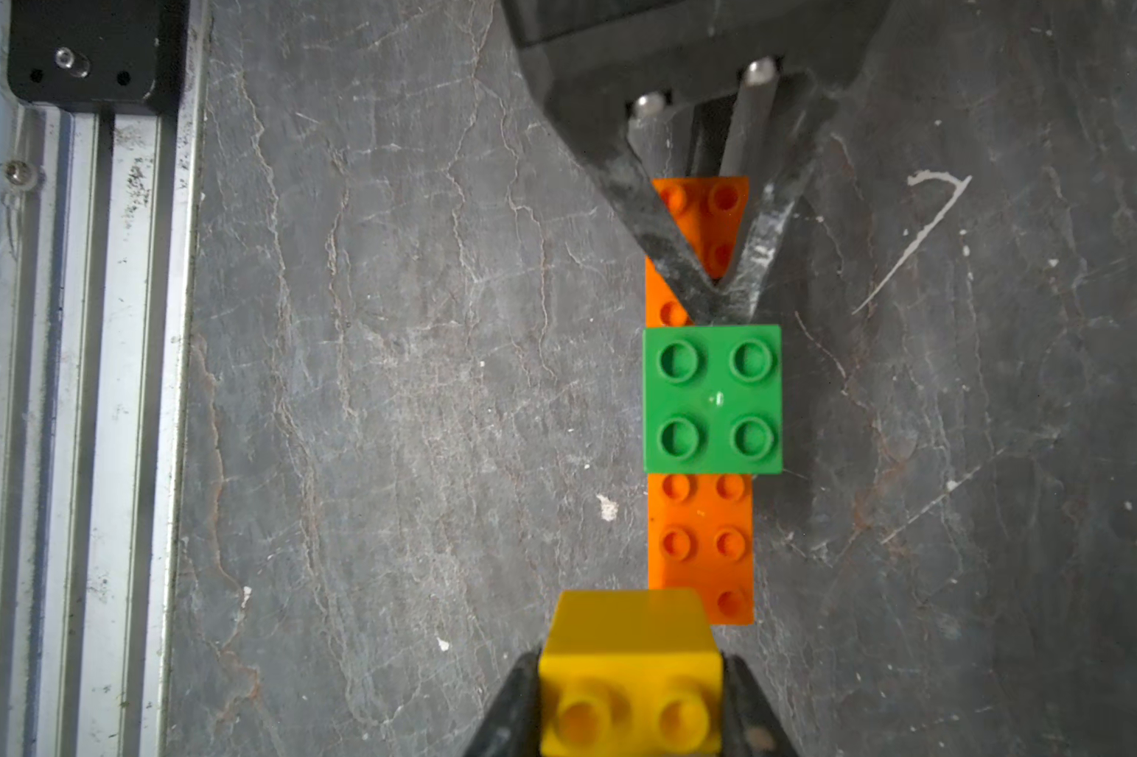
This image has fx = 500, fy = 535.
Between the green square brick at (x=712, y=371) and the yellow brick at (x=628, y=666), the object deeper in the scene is the green square brick.
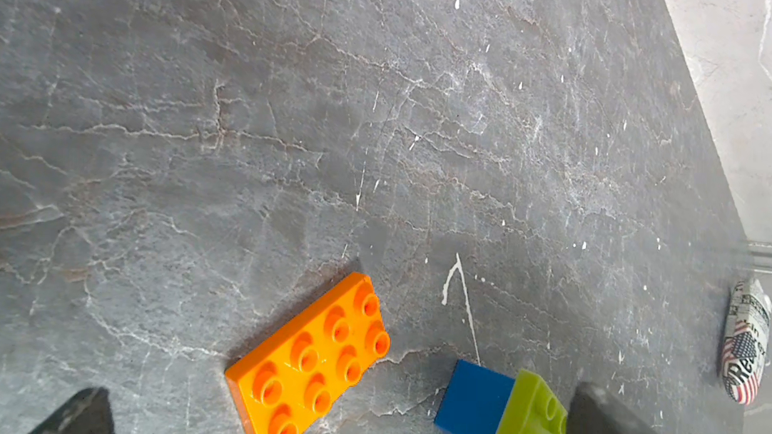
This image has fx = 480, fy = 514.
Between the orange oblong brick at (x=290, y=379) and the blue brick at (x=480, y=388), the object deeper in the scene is the blue brick.
